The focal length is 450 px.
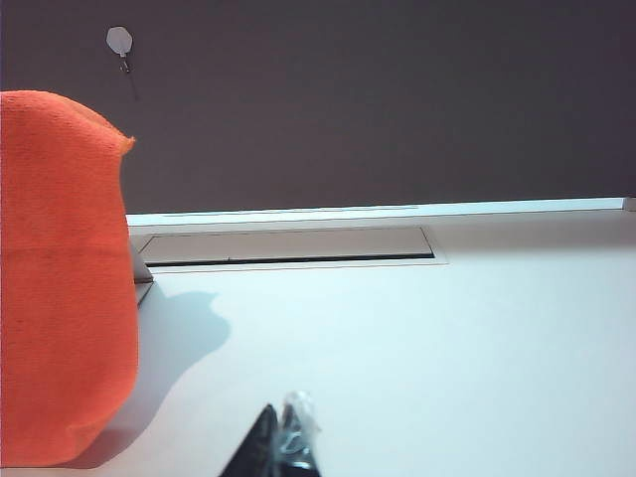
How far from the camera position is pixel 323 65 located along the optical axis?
1.874 ft

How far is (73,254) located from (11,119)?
9.1cm

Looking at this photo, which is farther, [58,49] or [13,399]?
[58,49]

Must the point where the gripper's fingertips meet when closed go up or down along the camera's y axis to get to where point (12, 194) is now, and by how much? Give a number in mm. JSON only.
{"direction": "up", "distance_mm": 64}

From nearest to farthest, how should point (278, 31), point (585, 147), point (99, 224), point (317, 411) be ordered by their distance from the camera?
point (99, 224)
point (317, 411)
point (278, 31)
point (585, 147)

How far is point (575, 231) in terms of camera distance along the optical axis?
60.0 centimetres

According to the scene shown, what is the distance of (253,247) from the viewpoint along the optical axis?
0.586 metres

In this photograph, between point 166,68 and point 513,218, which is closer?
point 166,68

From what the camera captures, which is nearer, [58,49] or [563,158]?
[58,49]

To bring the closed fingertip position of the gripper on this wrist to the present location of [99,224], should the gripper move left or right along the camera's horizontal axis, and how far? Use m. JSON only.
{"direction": "left", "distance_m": 0.138}

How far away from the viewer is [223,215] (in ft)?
2.174

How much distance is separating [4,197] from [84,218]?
5.0cm

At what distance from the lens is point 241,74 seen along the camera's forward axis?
0.576 m

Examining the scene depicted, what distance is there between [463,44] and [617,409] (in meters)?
0.435

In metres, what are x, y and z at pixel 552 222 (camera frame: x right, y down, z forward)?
(0.315, -0.021, 0.627)

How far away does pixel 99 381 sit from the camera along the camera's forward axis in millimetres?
308

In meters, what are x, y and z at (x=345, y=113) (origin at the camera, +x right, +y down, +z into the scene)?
(0.029, -0.163, 0.597)

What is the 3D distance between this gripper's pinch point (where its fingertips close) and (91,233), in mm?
252

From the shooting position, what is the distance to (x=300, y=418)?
324mm

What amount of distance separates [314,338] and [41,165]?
0.819 feet

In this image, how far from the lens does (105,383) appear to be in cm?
30.8

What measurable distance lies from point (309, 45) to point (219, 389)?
417 mm

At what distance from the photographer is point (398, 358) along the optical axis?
0.379 metres

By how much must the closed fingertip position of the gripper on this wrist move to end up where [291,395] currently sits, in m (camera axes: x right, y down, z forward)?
(-0.015, 0.083, 0.249)

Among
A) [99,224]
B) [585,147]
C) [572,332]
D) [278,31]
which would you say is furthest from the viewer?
[585,147]

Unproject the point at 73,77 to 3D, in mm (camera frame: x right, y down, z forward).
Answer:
(-319, -204, 578)

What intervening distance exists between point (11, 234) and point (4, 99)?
85 millimetres
